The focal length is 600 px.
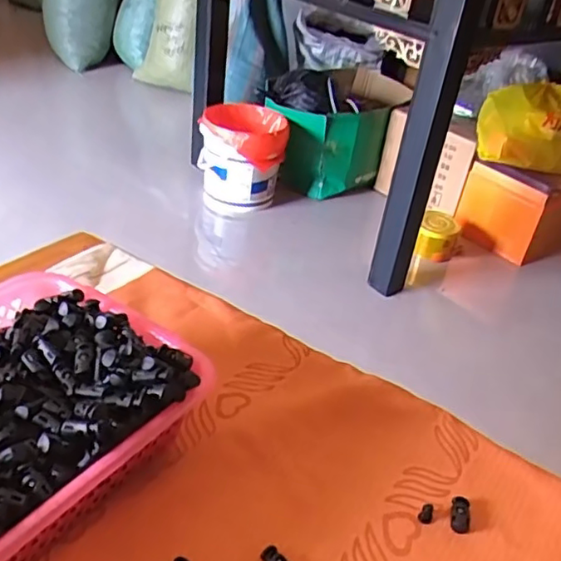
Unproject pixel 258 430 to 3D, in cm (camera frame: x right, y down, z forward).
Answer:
(-1.8, 12.6, 50.6)

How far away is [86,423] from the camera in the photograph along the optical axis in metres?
0.382

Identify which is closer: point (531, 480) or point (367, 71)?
point (531, 480)

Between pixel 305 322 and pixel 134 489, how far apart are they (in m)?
1.338

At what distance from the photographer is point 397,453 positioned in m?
0.510

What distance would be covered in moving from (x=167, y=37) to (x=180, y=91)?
0.735 ft

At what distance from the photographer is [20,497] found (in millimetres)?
344

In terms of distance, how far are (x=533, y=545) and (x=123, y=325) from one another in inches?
14.03

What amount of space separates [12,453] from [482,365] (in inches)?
69.39

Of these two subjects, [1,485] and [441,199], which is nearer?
[1,485]

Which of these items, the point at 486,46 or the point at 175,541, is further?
the point at 486,46

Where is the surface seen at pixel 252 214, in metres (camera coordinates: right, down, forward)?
(-0.089, -0.209, 1.903)

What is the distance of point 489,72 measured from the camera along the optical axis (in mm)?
2062

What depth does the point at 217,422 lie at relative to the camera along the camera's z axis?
0.513 metres

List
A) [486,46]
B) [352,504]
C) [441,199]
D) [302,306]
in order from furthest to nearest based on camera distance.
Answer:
[441,199] → [302,306] → [486,46] → [352,504]

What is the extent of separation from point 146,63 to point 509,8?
1623mm

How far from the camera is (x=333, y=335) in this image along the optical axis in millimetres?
1785

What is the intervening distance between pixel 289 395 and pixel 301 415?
2.8cm

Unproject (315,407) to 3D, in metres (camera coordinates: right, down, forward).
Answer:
(0.031, 0.113, 0.537)

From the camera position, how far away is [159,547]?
40.7 centimetres

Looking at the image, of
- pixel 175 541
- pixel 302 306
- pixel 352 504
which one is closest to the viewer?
pixel 175 541

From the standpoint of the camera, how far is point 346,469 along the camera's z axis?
0.487m

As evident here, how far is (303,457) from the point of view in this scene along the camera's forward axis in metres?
0.491
